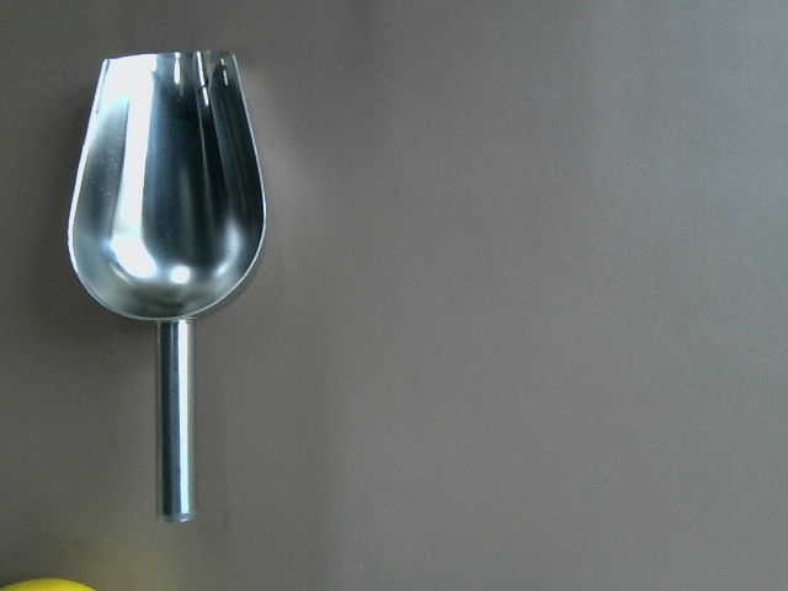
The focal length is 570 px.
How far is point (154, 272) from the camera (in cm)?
28.9
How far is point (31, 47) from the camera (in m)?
0.309
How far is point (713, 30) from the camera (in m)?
0.298
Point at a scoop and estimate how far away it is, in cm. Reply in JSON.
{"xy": [168, 216], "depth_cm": 29.3}
